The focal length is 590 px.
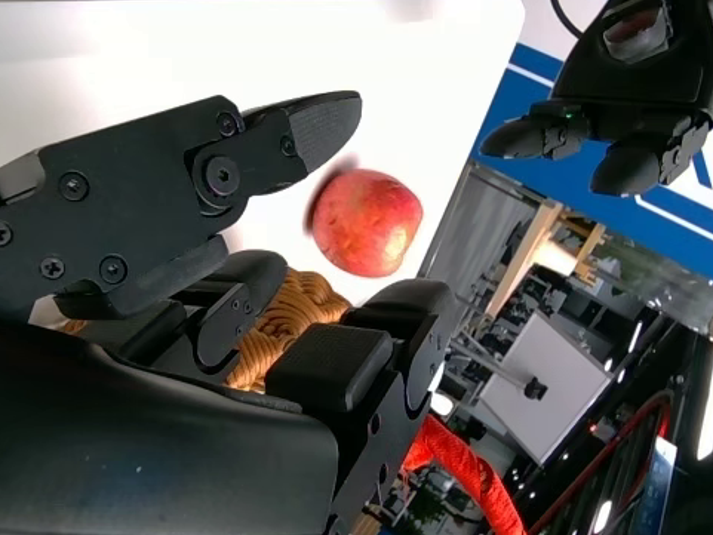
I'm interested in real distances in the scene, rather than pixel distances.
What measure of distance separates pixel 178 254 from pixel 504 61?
0.65m

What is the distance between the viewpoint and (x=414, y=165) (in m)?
0.56

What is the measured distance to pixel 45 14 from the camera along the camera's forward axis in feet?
0.51

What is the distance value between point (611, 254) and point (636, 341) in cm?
427.4

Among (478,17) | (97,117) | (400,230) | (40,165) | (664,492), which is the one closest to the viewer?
(40,165)

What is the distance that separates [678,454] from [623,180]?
528.0 cm

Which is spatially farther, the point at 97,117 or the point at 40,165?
the point at 97,117

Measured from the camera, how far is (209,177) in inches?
3.25

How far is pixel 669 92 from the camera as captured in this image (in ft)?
1.03

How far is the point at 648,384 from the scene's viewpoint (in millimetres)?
5635

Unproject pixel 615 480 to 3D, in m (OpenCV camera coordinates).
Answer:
(2.270, 1.870, 5.113)

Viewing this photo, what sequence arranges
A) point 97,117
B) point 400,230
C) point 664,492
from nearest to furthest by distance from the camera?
point 97,117, point 400,230, point 664,492

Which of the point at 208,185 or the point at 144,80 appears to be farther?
the point at 144,80

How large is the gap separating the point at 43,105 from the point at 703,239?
50.78 inches

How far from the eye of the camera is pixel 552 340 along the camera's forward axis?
1848 millimetres

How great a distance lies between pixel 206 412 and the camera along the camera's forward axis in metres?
0.07

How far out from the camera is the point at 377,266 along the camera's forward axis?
403 millimetres

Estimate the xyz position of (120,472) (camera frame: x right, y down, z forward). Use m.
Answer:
(-0.025, 0.022, 0.061)

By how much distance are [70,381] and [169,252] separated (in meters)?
0.03

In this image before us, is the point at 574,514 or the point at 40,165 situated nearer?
the point at 40,165

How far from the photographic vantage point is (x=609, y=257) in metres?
1.81

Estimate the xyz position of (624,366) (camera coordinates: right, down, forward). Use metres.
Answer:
(2.549, 0.945, 5.582)

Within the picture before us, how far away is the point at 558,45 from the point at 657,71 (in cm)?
97.0
